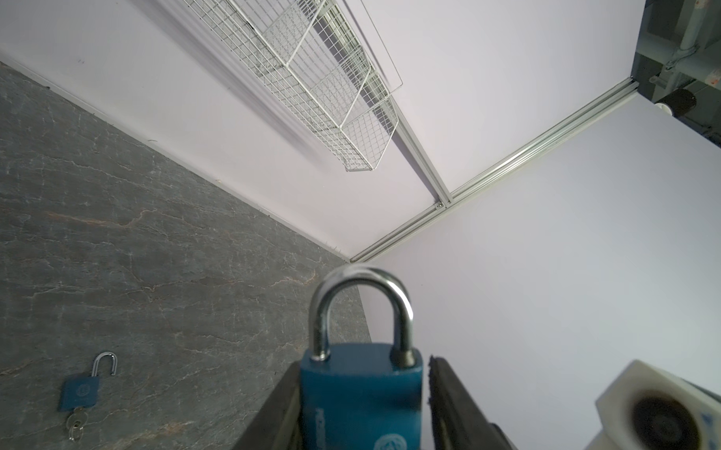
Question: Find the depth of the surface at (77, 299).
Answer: 298 mm

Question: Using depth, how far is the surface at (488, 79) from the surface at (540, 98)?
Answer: 194 mm

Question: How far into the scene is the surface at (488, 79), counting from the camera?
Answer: 592 mm

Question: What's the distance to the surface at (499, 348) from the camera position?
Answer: 663 mm

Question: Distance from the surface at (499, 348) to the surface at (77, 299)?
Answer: 785 mm

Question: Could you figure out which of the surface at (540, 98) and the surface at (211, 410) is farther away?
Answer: The surface at (540, 98)

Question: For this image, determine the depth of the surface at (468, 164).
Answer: 776 mm

